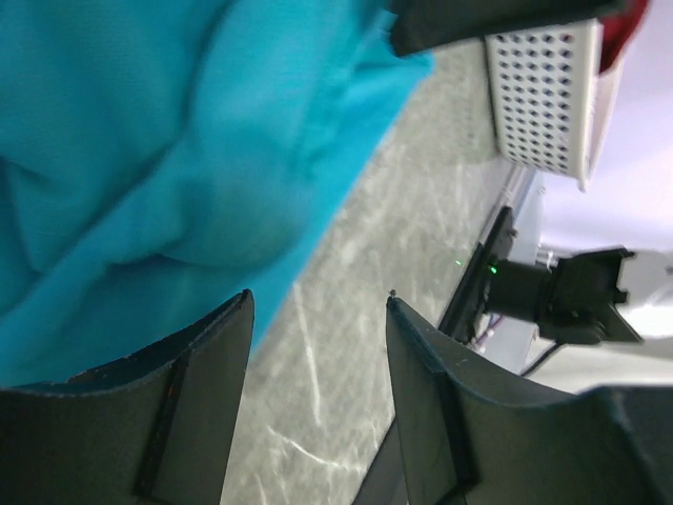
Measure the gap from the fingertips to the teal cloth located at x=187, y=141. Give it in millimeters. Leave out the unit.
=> 70
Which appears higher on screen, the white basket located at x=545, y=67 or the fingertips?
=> the white basket located at x=545, y=67
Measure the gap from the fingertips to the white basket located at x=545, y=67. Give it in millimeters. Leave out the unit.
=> 298
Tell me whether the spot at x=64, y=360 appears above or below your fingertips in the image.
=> below
